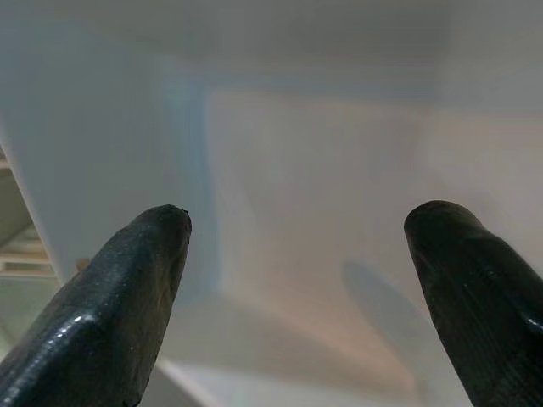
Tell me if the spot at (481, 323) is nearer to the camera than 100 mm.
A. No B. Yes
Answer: B
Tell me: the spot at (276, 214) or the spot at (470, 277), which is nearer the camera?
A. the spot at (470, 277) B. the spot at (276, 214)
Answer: A
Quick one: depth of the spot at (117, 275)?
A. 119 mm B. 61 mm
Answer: B
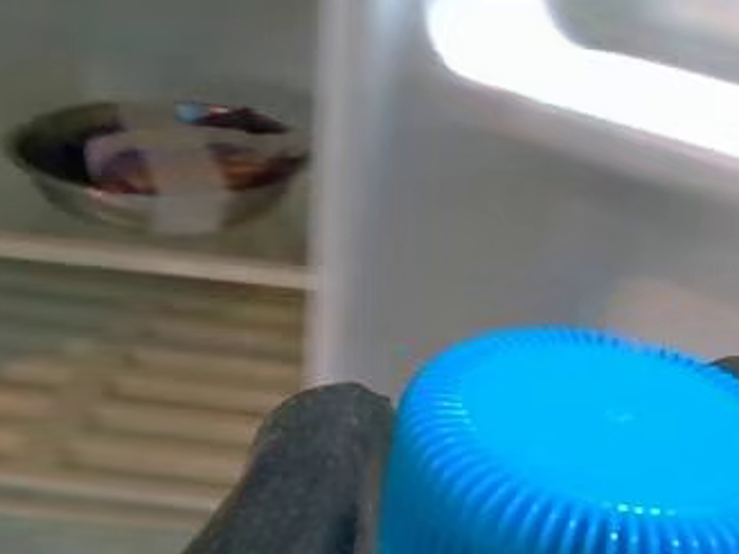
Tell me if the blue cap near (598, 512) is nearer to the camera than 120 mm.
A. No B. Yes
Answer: B
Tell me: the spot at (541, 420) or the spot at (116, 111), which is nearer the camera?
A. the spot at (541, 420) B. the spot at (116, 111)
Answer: A
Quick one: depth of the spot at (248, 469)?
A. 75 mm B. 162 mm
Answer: A
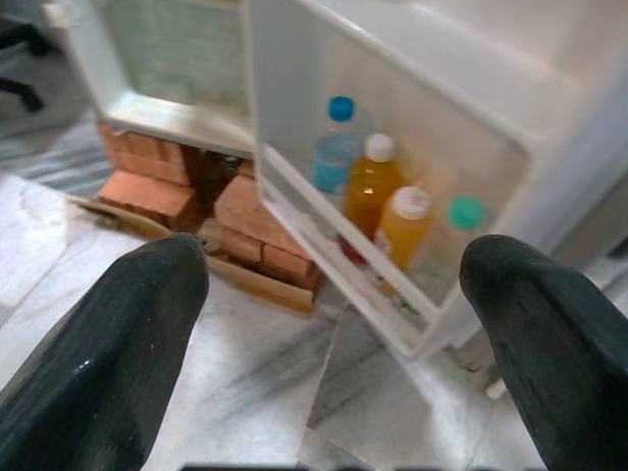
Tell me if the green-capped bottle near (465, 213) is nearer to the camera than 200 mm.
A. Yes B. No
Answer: B
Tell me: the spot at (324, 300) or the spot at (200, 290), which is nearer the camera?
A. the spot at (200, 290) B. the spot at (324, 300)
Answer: A
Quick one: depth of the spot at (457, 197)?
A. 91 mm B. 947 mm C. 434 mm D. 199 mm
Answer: C
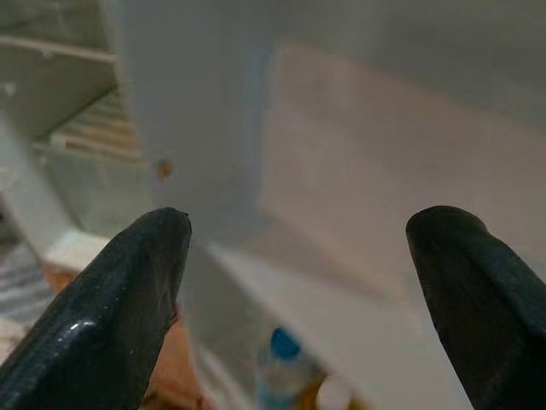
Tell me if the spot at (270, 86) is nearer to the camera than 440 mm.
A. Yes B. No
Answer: A
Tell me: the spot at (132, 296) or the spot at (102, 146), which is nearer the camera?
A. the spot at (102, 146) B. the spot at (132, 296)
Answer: B
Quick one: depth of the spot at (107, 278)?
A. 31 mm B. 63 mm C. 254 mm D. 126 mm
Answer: B
